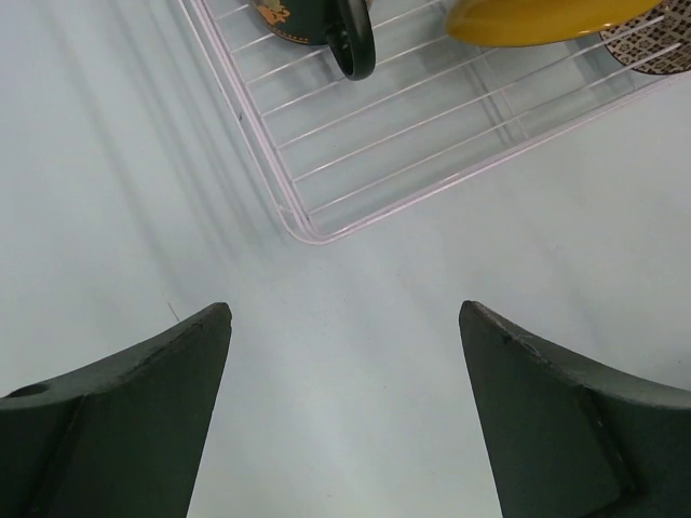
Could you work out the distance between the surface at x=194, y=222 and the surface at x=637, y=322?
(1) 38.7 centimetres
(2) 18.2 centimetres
1
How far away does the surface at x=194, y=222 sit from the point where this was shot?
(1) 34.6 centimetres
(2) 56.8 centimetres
1
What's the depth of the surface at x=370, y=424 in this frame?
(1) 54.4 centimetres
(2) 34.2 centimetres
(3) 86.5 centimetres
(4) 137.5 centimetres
2
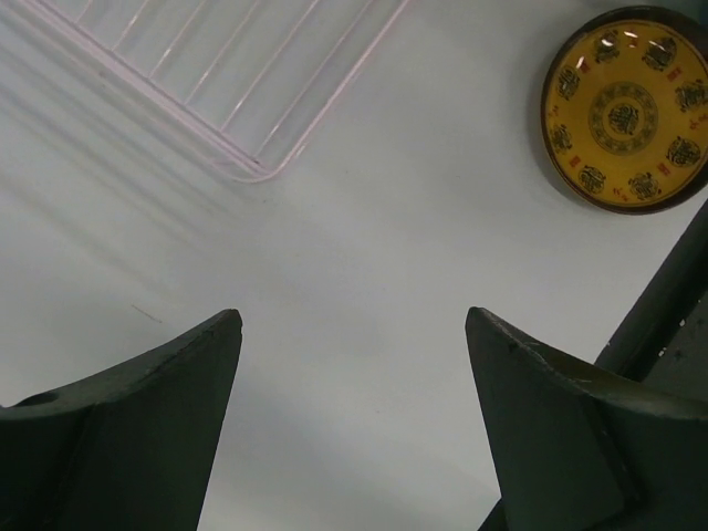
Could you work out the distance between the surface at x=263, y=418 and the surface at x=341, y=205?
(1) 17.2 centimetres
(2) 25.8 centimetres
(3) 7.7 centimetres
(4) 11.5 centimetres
1
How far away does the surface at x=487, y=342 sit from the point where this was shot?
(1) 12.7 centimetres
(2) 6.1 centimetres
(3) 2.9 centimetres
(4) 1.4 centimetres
1
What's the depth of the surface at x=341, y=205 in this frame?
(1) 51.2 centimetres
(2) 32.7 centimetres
2
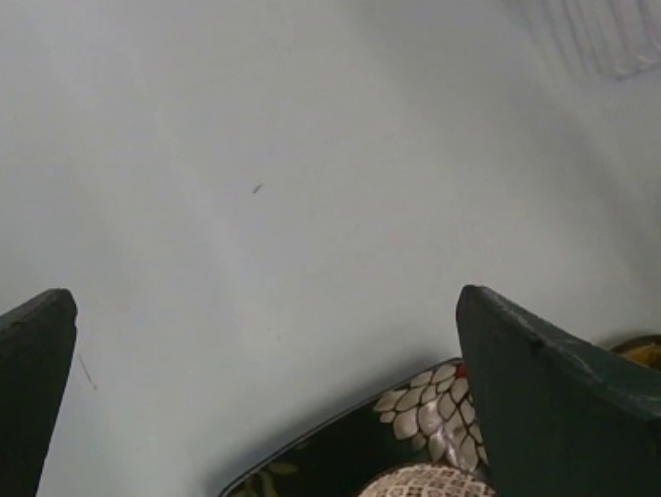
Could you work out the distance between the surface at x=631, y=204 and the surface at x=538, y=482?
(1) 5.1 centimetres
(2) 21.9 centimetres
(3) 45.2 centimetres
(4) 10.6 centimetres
3
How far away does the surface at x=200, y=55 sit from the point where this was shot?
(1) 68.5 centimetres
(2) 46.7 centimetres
2
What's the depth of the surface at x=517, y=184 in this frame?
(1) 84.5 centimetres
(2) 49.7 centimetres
2
